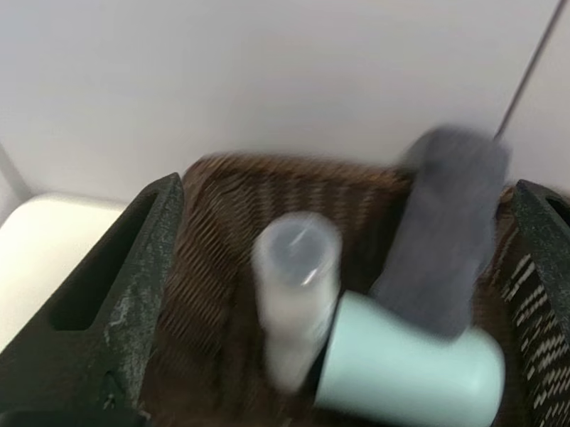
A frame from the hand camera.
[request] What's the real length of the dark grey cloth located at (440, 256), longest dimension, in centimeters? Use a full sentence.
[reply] The longest measurement of the dark grey cloth located at (440, 256) is around 13.0 centimeters.
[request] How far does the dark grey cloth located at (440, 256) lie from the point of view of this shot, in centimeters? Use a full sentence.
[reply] The z-distance from the camera to the dark grey cloth located at (440, 256) is 27.9 centimeters.
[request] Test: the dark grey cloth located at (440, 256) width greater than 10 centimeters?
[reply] no
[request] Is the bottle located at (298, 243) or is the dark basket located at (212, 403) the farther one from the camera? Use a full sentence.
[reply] Checking the bottle located at (298, 243) against the dark basket located at (212, 403), the farther from the camera turns out to be the dark basket.
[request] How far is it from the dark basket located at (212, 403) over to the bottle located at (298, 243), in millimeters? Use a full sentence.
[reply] The dark basket located at (212, 403) and the bottle located at (298, 243) sit about 150 millimeters from each other.
